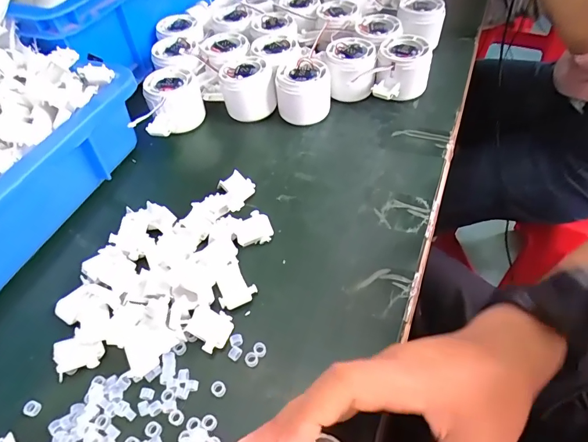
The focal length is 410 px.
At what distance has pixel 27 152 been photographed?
32.5cm

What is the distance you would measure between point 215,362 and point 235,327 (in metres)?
0.029

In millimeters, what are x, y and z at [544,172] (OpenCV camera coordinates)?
(425, -83, 690)

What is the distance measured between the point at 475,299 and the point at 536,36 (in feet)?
5.775

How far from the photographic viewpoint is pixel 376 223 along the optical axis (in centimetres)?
35.8

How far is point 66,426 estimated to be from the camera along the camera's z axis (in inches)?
10.29

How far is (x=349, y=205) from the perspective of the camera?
37.1 cm

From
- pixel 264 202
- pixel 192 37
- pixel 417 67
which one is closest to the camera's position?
pixel 264 202

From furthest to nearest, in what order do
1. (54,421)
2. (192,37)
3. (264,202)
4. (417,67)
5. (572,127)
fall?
(572,127), (192,37), (417,67), (264,202), (54,421)

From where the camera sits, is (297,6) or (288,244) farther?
(297,6)

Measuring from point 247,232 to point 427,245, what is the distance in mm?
153

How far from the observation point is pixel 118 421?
0.861ft

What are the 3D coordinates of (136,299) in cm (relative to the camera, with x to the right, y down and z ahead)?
(-12.1, 6.1, 31.2)

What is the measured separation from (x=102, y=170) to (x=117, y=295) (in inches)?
5.09

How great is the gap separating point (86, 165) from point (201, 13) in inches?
10.93

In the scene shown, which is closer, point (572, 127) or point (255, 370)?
point (255, 370)

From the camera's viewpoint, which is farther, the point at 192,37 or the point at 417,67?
the point at 192,37

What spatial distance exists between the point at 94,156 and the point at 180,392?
221 millimetres

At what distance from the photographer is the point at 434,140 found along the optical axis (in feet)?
1.386

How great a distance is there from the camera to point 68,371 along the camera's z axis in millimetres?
285

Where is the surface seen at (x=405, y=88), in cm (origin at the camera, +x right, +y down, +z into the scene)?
(12.5, -14.9, 45.5)

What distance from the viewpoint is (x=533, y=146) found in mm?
706

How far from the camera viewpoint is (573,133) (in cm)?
66.4
